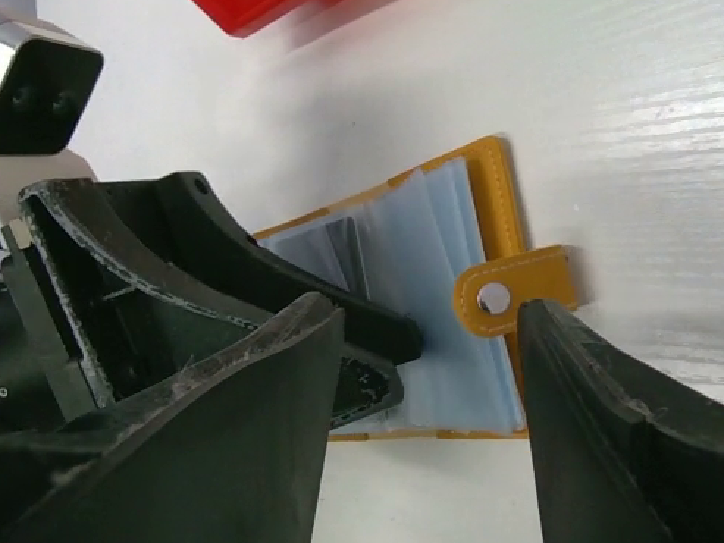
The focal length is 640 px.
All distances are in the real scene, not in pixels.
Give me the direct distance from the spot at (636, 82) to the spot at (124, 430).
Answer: Close to 16.3 centimetres.
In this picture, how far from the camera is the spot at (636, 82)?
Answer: It's about 17.4 centimetres away.
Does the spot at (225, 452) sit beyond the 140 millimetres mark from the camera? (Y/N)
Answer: N
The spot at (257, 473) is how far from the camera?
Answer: Maybe 9.0 centimetres.
